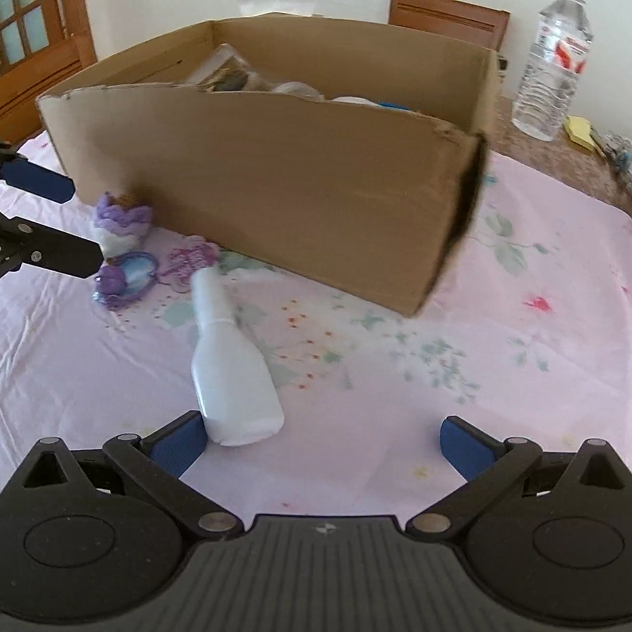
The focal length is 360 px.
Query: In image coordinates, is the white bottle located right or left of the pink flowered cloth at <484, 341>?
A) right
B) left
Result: B)
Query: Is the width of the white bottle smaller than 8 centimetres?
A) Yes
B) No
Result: A)
